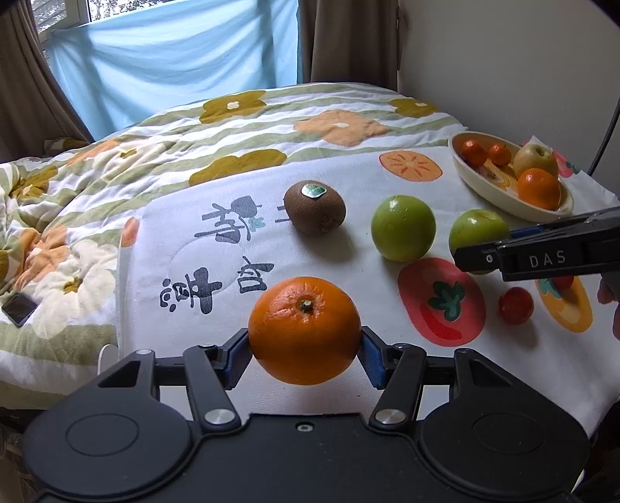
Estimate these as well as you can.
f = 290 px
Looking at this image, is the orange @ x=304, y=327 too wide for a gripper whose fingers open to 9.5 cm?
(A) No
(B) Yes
A
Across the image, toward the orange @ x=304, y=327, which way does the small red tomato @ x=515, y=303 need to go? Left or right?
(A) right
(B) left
B
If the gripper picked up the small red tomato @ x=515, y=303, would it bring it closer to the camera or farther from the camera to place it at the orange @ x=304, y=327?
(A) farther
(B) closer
B
